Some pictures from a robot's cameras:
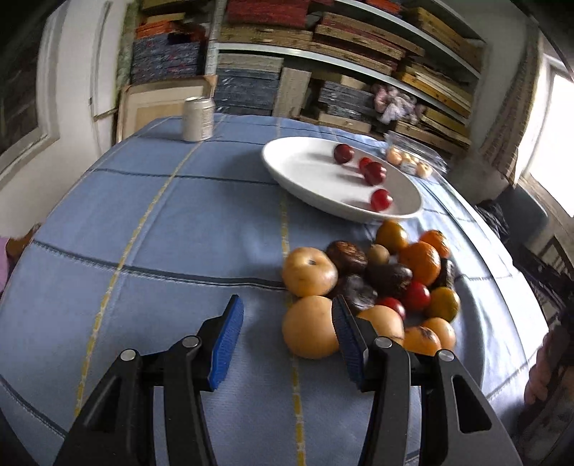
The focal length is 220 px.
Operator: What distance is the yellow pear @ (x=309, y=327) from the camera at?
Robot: Around 13.1 centimetres.
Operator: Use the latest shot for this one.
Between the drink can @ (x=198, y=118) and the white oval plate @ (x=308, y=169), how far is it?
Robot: 23.0 centimetres
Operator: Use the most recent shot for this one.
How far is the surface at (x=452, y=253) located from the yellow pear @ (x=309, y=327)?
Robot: Around 27.0 centimetres, point to point.
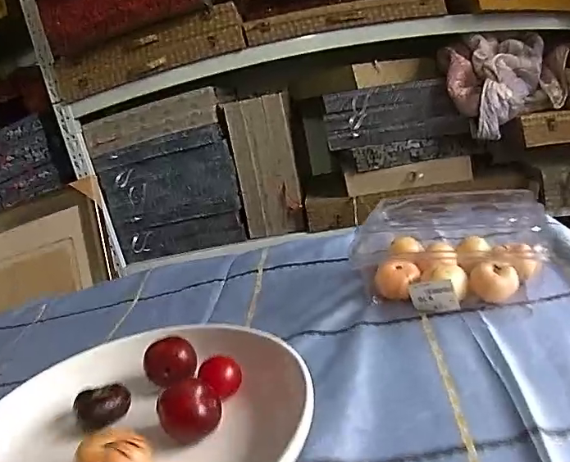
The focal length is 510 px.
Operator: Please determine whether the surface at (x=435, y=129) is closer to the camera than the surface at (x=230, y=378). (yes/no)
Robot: No.
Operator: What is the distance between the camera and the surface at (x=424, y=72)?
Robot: Looks like 136.0 centimetres.
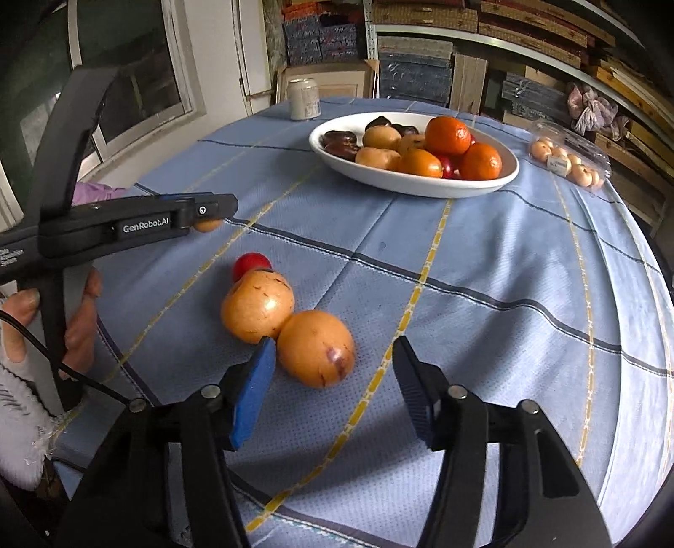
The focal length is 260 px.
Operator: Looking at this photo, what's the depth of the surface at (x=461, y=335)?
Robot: 14.0 centimetres, roughly.
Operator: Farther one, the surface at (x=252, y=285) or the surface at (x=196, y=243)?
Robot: The surface at (x=196, y=243) is more distant.
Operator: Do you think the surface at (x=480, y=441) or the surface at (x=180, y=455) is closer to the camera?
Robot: Going with the surface at (x=480, y=441).
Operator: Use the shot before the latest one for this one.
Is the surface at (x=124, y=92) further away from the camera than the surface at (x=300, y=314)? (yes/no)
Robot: Yes.
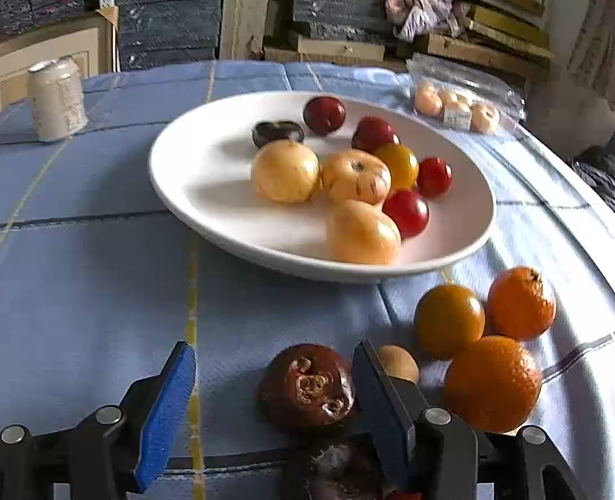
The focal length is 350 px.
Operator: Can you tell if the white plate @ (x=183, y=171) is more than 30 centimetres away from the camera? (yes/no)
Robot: No.
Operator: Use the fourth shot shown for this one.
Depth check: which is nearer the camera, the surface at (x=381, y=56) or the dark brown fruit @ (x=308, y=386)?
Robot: It looks like the dark brown fruit @ (x=308, y=386) is nearer.
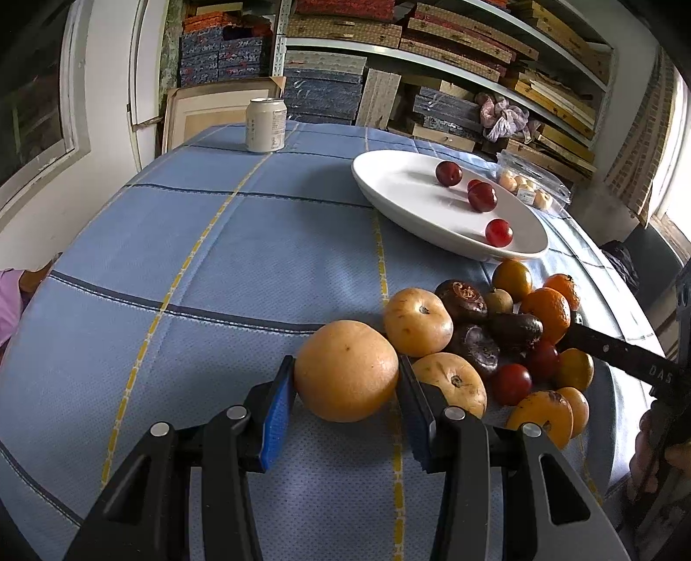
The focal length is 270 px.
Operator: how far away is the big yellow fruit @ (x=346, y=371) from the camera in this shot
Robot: 9.5 centimetres, roughly.
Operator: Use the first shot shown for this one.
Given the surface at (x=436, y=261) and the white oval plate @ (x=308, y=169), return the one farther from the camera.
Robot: The white oval plate @ (x=308, y=169) is further.
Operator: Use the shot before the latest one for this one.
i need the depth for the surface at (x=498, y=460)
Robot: 6.4 centimetres.
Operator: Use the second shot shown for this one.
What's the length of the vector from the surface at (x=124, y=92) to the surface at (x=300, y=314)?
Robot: roughly 106.8 centimetres
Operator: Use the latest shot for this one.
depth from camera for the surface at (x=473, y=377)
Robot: Its depth is about 11.7 centimetres.
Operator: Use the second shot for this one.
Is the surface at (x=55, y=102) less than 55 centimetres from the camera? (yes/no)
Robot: No.
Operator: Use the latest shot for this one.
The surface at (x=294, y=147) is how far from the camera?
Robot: Roughly 41.2 centimetres.
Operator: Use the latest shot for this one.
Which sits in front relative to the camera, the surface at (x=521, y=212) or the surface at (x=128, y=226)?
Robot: It's the surface at (x=128, y=226).
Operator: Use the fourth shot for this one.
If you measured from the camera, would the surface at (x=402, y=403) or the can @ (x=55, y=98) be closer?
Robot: The surface at (x=402, y=403) is closest.
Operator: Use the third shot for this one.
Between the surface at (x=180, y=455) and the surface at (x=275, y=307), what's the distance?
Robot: 10.4 centimetres or so.
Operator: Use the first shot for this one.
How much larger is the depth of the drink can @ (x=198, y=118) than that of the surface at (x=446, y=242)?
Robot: 11.5 centimetres farther.
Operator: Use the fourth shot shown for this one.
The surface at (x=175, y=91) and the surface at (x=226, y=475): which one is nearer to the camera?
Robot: The surface at (x=226, y=475) is closer.
